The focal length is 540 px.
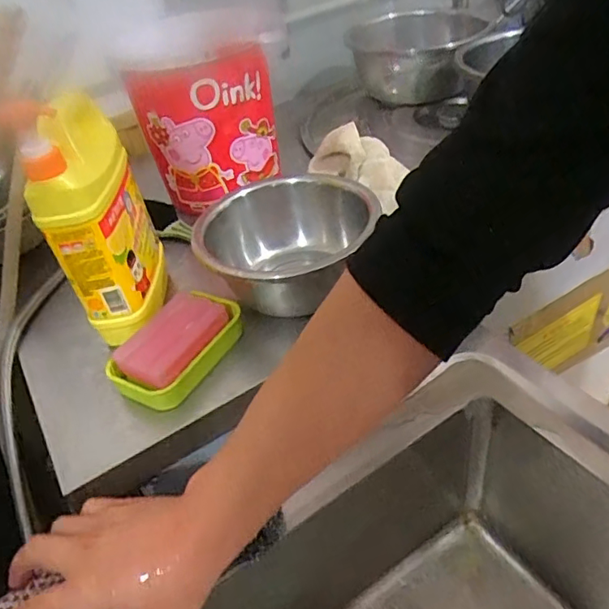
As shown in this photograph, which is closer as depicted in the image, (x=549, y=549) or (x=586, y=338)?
(x=549, y=549)

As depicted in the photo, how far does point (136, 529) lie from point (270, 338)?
0.764 ft

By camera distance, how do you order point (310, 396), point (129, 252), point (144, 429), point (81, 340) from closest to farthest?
point (310, 396), point (144, 429), point (129, 252), point (81, 340)

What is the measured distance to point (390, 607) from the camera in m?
0.628

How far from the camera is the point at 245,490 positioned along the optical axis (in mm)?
357

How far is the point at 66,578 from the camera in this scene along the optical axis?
36.8 cm

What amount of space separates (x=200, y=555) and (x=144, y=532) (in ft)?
0.147

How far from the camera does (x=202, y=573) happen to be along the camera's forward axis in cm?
36.3

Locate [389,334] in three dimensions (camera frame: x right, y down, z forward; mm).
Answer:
(55, 20, 349)

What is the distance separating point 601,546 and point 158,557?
1.351ft

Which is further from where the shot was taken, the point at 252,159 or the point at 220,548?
the point at 252,159

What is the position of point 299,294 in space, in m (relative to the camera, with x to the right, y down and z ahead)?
(-0.005, -0.010, 0.522)

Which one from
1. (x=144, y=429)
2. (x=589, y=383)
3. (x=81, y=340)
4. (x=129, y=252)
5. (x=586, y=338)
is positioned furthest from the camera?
(x=589, y=383)

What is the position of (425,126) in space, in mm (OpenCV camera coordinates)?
(195, -287, 866)

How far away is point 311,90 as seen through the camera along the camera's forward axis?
1038 millimetres

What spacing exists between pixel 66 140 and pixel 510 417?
50.1cm

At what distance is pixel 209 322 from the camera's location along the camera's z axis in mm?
545

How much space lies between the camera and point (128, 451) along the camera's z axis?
46.7cm

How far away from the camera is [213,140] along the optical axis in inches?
26.41

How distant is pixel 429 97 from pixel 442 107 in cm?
6.0

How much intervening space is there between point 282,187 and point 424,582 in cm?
50.1

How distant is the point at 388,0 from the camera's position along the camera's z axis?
917 mm

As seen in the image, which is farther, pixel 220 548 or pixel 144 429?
pixel 144 429
